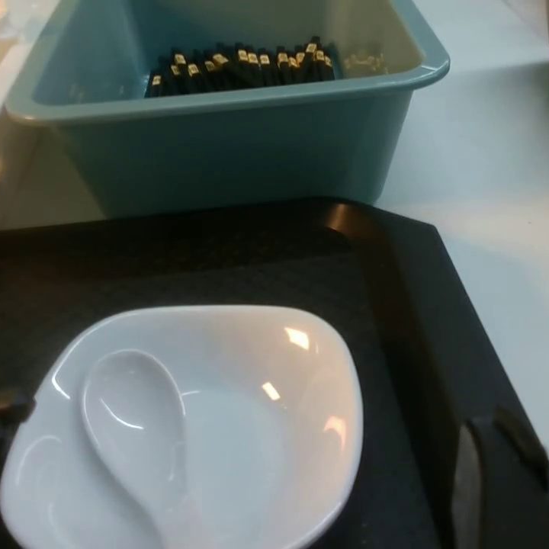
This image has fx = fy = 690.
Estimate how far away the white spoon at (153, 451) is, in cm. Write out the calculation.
Real size ≈ 3.1 cm
Opposite edges: (103, 462), (184, 445)
Size in the image = √((184 − 103)² + (462 − 445)²) = 83 px
Depth = focal length × real size ÷ size in the image = 690 × 3.1 ÷ 83 = 25.8 cm
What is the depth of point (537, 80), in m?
0.553
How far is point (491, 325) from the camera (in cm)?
33.9
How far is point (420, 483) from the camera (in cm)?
25.6
